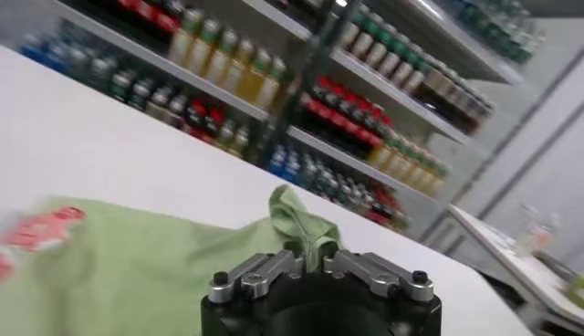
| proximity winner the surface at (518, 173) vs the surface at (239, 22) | surface at (239, 22) |
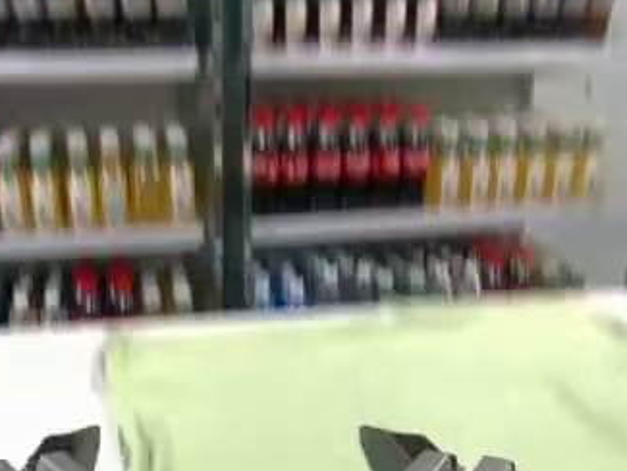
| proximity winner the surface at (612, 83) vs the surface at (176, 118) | surface at (176, 118) |
